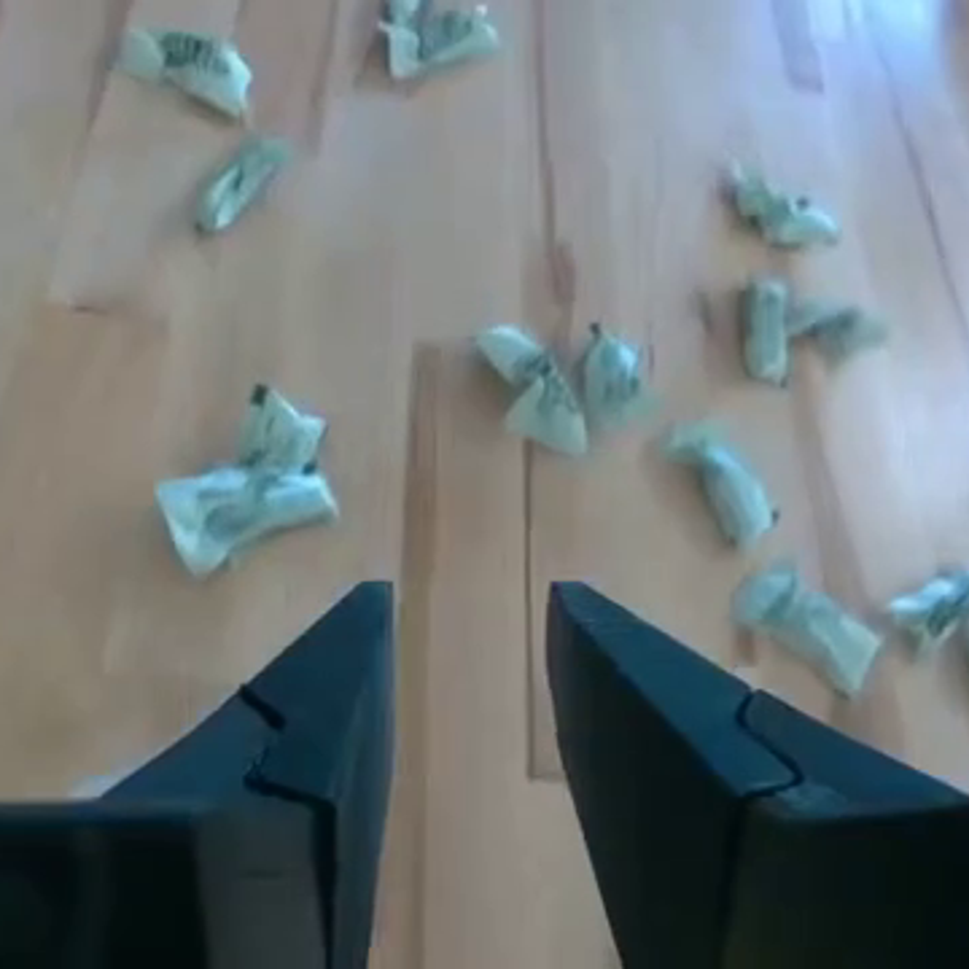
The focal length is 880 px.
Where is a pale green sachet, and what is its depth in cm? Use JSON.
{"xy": [784, 609], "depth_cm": 31.1}
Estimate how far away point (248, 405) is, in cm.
30.1
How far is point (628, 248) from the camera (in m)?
0.379
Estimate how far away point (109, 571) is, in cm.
26.5
